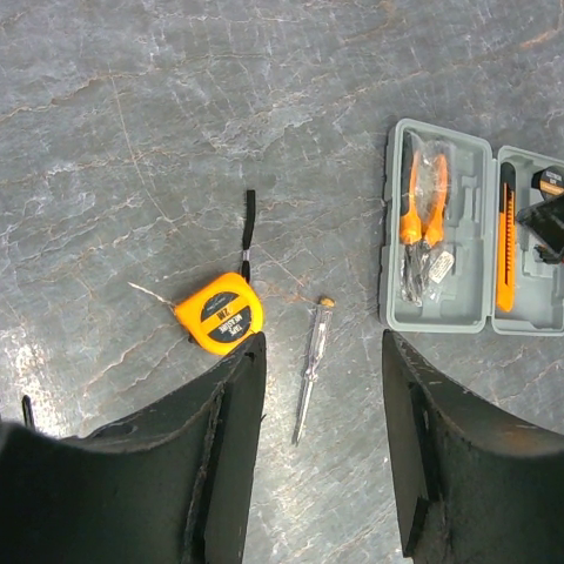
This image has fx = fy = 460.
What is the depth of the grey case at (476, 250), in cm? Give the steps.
True span: about 19.9 cm
Edge pixels: (473, 333), (482, 140)
Span in the image = sqrt((482 - 473)^2 + (333 - 140)^2) = 193 px
Distance from the camera = focal length * true span / span in the image = 460 * 19.9 / 193 = 47.4 cm
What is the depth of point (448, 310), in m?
0.47
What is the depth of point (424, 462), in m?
0.08
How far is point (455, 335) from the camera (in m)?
0.49
